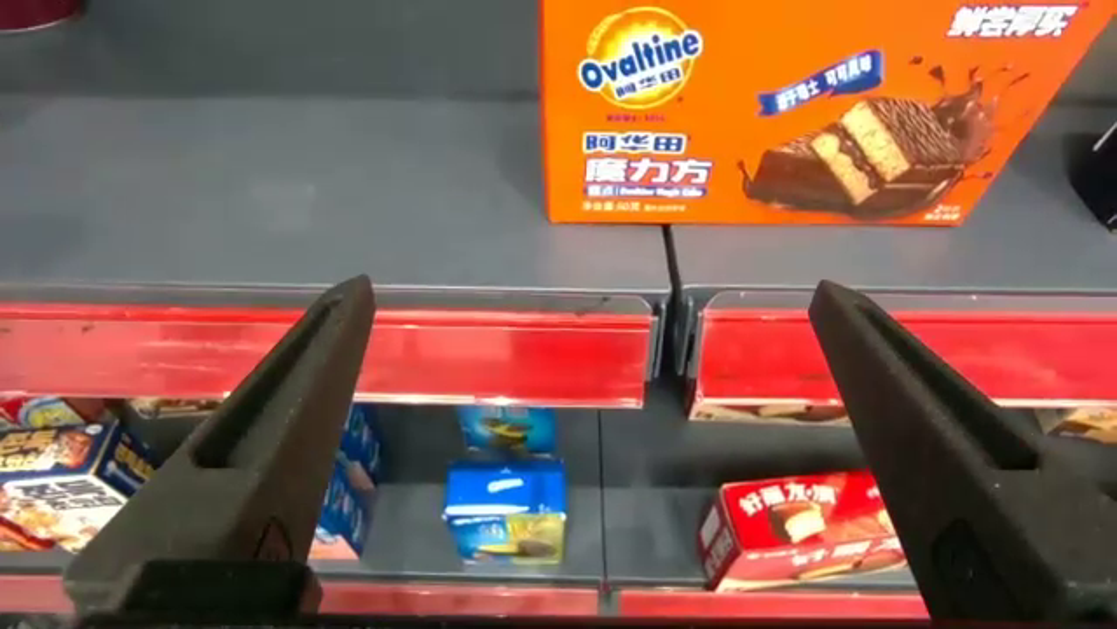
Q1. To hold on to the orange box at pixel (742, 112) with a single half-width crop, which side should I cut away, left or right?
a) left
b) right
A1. a) left

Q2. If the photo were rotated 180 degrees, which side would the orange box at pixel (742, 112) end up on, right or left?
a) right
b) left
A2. b) left

